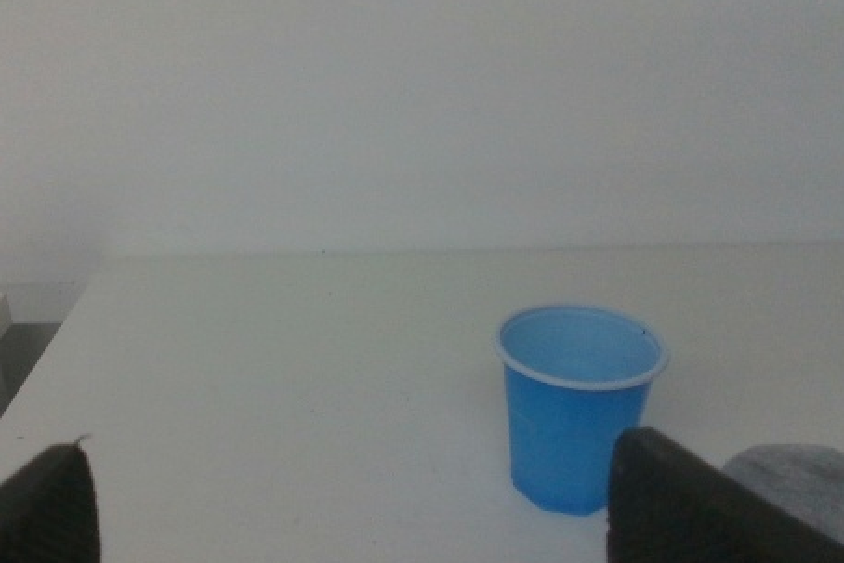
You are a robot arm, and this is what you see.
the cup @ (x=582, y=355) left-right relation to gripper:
right
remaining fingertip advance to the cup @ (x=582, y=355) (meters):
0.252
